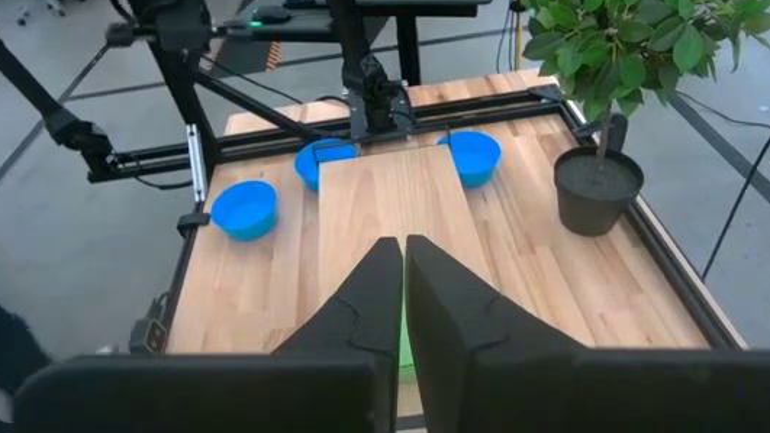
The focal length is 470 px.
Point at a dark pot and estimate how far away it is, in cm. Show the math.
Location: (599, 187)
Edges: (598, 162), (598, 235)
Size in the image = 235 − 162 = 73 px
Physical size ≈ 10.9 cm
Distance = focal length × physical size ÷ size in the image = 470 × 10.9 ÷ 73 = 70.2 cm
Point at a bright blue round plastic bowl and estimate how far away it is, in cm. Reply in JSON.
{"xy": [244, 203], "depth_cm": 87.3}
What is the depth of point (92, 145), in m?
0.948
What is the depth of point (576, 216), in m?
0.697
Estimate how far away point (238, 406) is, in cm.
3.5
